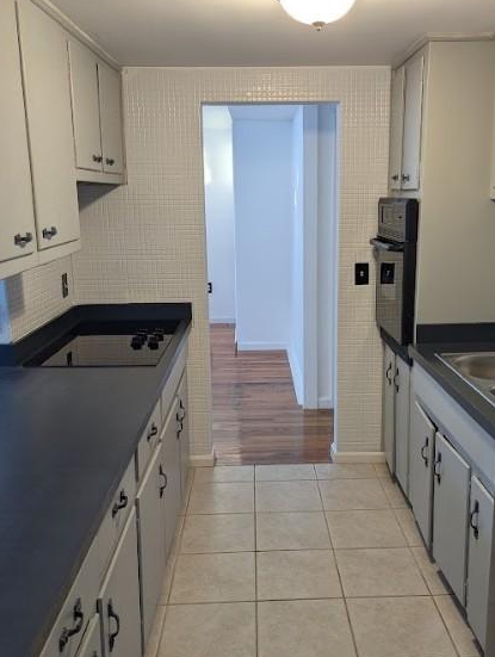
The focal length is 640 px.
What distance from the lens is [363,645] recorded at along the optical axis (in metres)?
2.33

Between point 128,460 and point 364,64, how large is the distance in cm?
251

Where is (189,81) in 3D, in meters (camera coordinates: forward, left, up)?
(3.37, 0.31, 1.31)

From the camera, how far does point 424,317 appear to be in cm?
299

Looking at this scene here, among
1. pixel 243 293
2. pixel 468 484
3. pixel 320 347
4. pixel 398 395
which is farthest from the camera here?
pixel 243 293

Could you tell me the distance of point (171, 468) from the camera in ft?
9.20

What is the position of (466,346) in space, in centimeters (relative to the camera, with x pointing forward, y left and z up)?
(290, -101, -8)

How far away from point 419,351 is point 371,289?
78 centimetres

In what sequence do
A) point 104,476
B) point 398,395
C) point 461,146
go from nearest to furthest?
1. point 104,476
2. point 461,146
3. point 398,395

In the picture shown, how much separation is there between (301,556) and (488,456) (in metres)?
1.22

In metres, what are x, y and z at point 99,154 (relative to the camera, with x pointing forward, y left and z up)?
(2.92, 0.67, 0.79)

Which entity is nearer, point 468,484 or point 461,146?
point 468,484

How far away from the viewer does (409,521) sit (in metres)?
3.15

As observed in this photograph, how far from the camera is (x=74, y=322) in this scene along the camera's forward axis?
11.5 feet

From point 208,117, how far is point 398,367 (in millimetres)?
4654

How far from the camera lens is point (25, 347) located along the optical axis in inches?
109

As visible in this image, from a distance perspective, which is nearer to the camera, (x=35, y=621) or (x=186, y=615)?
(x=35, y=621)

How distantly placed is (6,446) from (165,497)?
0.92m

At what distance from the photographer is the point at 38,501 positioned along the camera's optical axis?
1554 millimetres

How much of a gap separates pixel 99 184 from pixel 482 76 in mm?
1867

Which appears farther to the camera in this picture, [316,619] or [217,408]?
[217,408]

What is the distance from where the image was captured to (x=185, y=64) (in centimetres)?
329

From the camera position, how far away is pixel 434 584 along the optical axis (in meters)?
2.66
